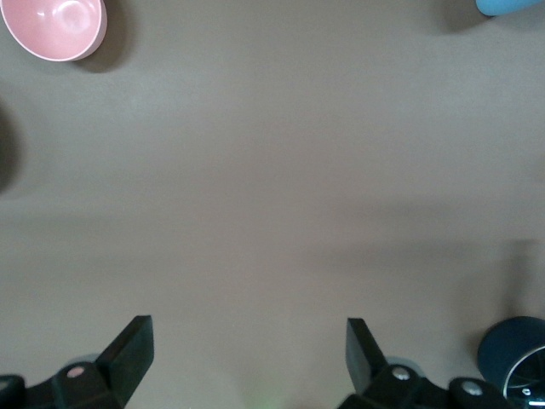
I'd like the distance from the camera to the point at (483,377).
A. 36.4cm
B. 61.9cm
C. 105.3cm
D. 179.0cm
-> B. 61.9cm
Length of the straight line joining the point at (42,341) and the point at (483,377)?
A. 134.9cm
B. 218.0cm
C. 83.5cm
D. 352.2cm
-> C. 83.5cm
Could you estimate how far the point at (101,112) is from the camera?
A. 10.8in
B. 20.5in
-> B. 20.5in
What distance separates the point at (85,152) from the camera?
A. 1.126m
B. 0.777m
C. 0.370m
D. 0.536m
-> D. 0.536m
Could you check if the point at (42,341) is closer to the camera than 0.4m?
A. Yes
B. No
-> B. No
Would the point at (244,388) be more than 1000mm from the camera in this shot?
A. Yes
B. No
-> B. No
